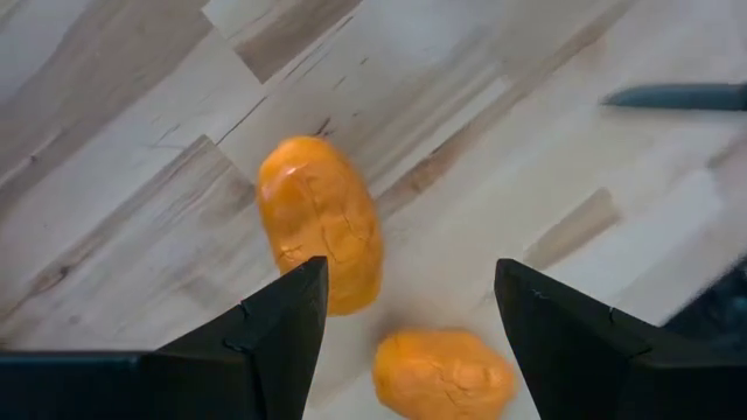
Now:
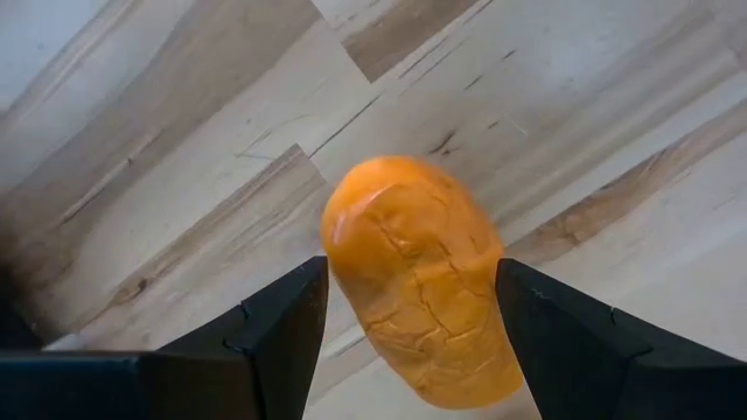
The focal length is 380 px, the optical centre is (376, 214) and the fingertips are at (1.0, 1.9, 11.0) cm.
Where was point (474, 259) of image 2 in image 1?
[359, 213]
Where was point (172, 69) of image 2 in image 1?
[70, 71]
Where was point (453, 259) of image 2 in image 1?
[346, 213]
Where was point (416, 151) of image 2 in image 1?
[303, 134]
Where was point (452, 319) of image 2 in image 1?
[343, 249]
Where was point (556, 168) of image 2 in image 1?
[402, 140]
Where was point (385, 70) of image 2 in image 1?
[273, 73]
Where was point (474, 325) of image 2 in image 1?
[353, 258]
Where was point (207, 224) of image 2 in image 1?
[127, 209]
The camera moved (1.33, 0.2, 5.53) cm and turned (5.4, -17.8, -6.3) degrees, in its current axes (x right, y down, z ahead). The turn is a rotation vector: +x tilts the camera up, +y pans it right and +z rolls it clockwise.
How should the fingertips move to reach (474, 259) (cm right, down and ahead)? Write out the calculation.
Same point in image 1: (359, 213)
Lens distortion: small
Corrected for the turn = (359, 213) rotated by (-5.4, 17.8, 6.3) degrees = (478, 255)
Parallax in x = 478 - 474 = 4 px, too small to triangulate
Depth by eye ≈ 11.7 cm
Right of the camera = (x - centre x) · depth / focal length = (474 - 376) · 11.7 / 380 = 3.0 cm
Down from the camera = (y - centre y) · depth / focal length = (259 - 214) · 11.7 / 380 = 1.4 cm
Offset = (right, down, depth) - fingertips = (3.0, 1.4, 11.7) - (1.0, 1.9, 11.0) = (2.0, -0.5, 0.7) cm
Between the fingers? maybe
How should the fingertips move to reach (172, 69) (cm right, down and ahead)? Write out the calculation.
Same point in image 1: (70, 71)
Lens distortion: small
Corrected for the turn = (70, 71) rotated by (-5.4, 17.8, 6.3) degrees = (247, 109)
Parallax in x = 247 - 172 = 75 px
Pixels from centre = 247 - 376 = -129 px
Depth = (focal length · move right - pixels from centre · move ahead) / parallax = (380 · 1.33 - (-129) · 5.53) / 75 = (505.4 - (-713.37)) / 75 = 1218.77 / 75 = 16.3 cm
Right of the camera ≈ -8.9 cm
Down from the camera ≈ -6.3 cm
Offset = (right, down, depth) - fingertips = (-8.9, -6.3, 16.3) - (1.0, 1.9, 11.0) = (-9.9, -8.2, 5.3) cm
Between the fingers? no
